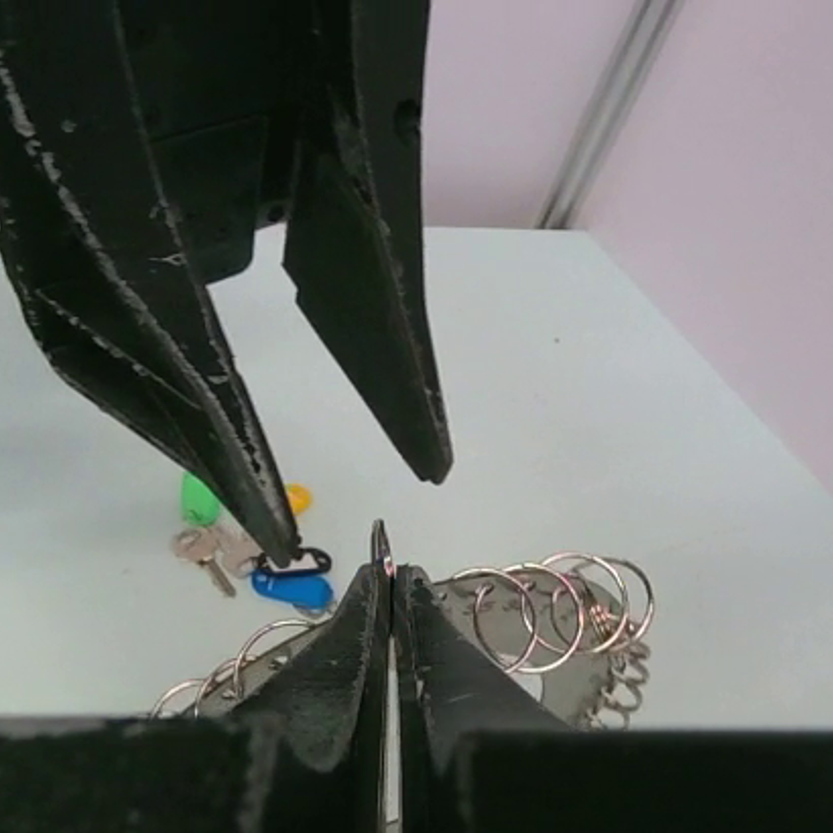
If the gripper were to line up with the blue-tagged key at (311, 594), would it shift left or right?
Left.

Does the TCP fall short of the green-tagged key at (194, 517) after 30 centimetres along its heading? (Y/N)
N.

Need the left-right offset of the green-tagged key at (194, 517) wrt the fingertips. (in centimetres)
12.3 centimetres left.

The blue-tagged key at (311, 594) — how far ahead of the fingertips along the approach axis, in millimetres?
Approx. 168 millimetres.

